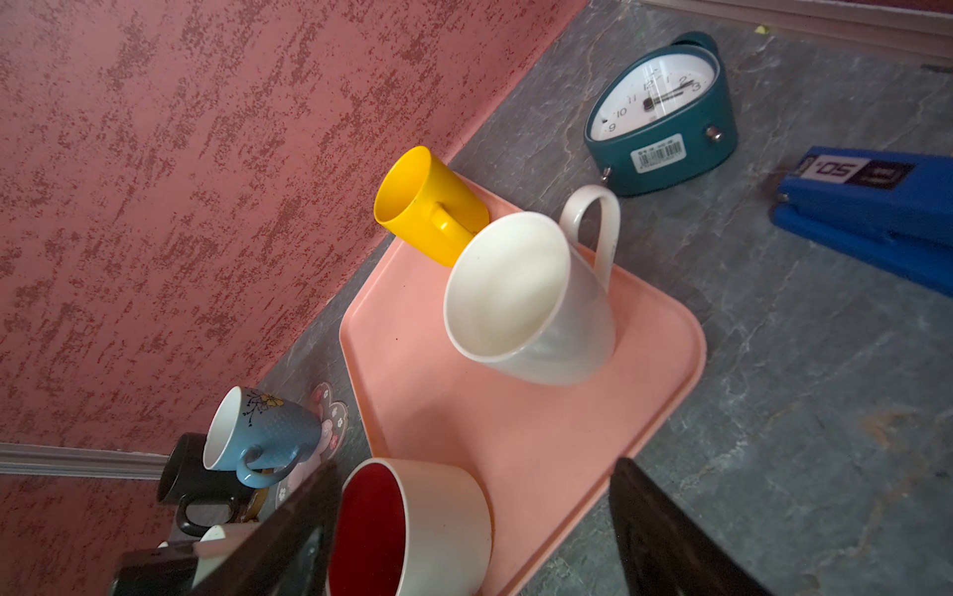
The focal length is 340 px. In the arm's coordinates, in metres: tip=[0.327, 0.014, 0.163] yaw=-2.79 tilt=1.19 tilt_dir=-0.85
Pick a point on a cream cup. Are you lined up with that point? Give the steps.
Cream cup: at (520, 299)
Where the gripper would land if lowered vertically: (646, 499)
Error right in the picture ≈ -0.036 m
Error up in the picture ≈ 0.114 m
Picture right, in the arm's axes = (cos(yaw), sin(yaw)) = (cos(-2.79), sin(-2.79)) = (-0.939, -0.344)
Picture up, in the arm's axes = (-sin(yaw), cos(yaw)) = (0.344, -0.939)
Move = error right × picture right + error up × picture up = -0.036 × (-0.939, -0.344) + 0.114 × (0.344, -0.939) = (0.073, -0.095) m
Goal = tip + move = (0.327, 0.014) + (0.073, -0.095) = (0.400, -0.081) m
Distance to move = √(0.073² + (-0.095)²) = 0.120 m
Lined up (within 0.02 m)? 0.120 ≥ 0.02, so no
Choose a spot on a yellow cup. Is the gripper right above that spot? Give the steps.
Yellow cup: at (428, 206)
Where the gripper would land if lowered vertically: (646, 499)
Error right in the picture ≈ -0.096 m
Error up in the picture ≈ 0.212 m
Picture right, in the arm's axes = (cos(yaw), sin(yaw)) = (cos(-2.79), sin(-2.79)) = (-0.939, -0.344)
Picture up, in the arm's axes = (-sin(yaw), cos(yaw)) = (0.344, -0.939)
Move = error right × picture right + error up × picture up = -0.096 × (-0.939, -0.344) + 0.212 × (0.344, -0.939) = (0.163, -0.166) m
Goal = tip + move = (0.327, 0.014) + (0.163, -0.166) = (0.490, -0.152) m
Distance to move = √(0.163² + (-0.166)²) = 0.233 m
Lined up (within 0.02 m)? 0.233 ≥ 0.02, so no
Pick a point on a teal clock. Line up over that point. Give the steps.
Teal clock: at (660, 113)
Where the gripper would land if lowered vertically: (646, 499)
Error right in the picture ≈ 0.083 m
Error up in the picture ≈ 0.197 m
Picture right, in the arm's axes = (cos(yaw), sin(yaw)) = (cos(-2.79), sin(-2.79)) = (-0.939, -0.344)
Picture up, in the arm's axes = (-sin(yaw), cos(yaw)) = (0.344, -0.939)
Move = error right × picture right + error up × picture up = 0.083 × (-0.939, -0.344) + 0.197 × (0.344, -0.939) = (-0.010, -0.214) m
Goal = tip + move = (0.327, 0.014) + (-0.010, -0.214) = (0.317, -0.200) m
Distance to move = √((-0.010)² + (-0.214)²) = 0.214 m
Lined up to begin with (within 0.02 m)? 0.214 ≥ 0.02, so no
